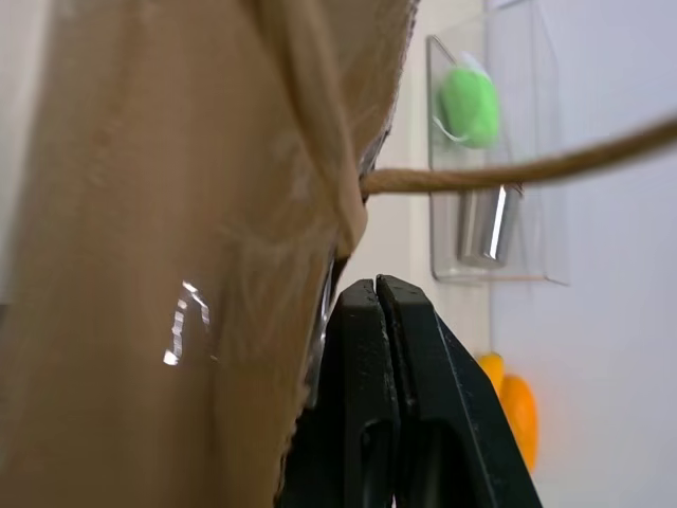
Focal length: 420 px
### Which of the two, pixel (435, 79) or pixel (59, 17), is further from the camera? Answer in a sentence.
Comparing pixel (435, 79) with pixel (59, 17), the object at greater depth is pixel (435, 79).

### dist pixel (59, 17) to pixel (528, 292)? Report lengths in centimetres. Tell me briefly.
Pixel (59, 17) and pixel (528, 292) are 53.6 cm apart.

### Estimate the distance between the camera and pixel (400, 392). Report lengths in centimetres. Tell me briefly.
By my estimate, pixel (400, 392) is 6.2 cm from the camera.

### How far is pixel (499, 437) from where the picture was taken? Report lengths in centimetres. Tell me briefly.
In camera coordinates, pixel (499, 437) has a depth of 5.8 cm.

